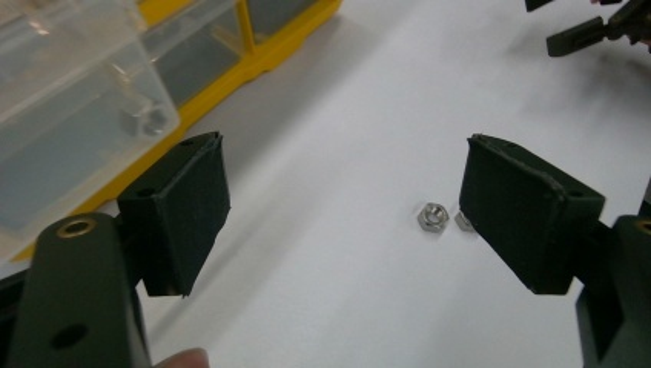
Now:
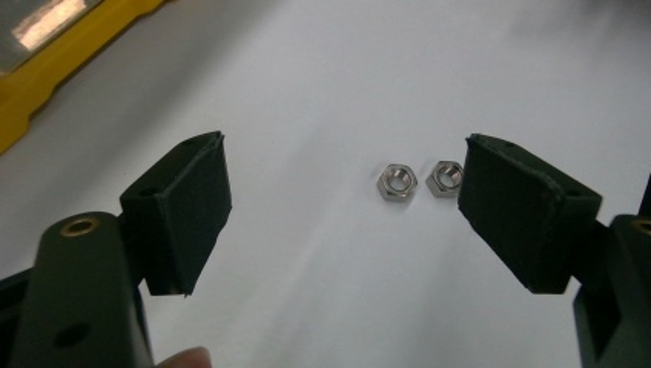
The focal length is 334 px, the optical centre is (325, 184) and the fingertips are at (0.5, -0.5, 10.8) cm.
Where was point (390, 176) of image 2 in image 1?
[428, 212]
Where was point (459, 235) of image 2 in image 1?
[480, 260]
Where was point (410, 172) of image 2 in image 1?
[443, 210]
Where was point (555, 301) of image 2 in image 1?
[557, 305]
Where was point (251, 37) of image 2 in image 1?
[324, 101]
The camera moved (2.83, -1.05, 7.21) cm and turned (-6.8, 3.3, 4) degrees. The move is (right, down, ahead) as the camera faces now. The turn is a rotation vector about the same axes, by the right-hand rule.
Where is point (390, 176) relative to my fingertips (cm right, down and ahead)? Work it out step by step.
Same point in image 1: (428, 212)
Lens distortion: small, but the shift is too small to rely on once the turn is undone
Depth ≈ 20.7 cm
Right of the camera = (x - centre x) * depth / focal length = (390 - 325) * 20.7 / 334 = 4.0 cm
Down from the camera = (y - centre y) * depth / focal length = (176 - 184) * 20.7 / 334 = -0.5 cm
Offset = (right, down, depth) - fingertips = (4.0, -0.5, 20.7) - (0.5, -0.5, 10.8) = (3.5, 0.0, 9.9) cm
Between the fingers? no
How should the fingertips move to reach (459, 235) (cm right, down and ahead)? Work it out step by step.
Same point in image 1: (480, 260)
Lens distortion: small
With the camera's turn undone = (480, 260) rotated by (6.8, -3.3, -4) degrees = (458, 208)
Parallax in y = 208 - 235 = -27 px
Pixels from centre = 208 - 184 = 24 px
Depth = (focal length * move down - pixels from centre * move ahead) / parallax = (334 * (-1.05) - 24 * 7.21) / (-27) = (-350.7 - 173.04) / (-27) = -523.74 / (-27) = 19.4 cm
Right of the camera = (x - centre x) * depth / focal length = (459 - 325) * 19.4 / 334 = 7.8 cm
Down from the camera = (y - centre y) * depth / focal length = (235 - 184) * 19.4 / 334 = 3.0 cm
Offset = (right, down, depth) - fingertips = (7.8, 3.0, 19.4) - (0.5, -0.5, 10.8) = (7.3, 3.5, 8.6) cm
Between the fingers? no
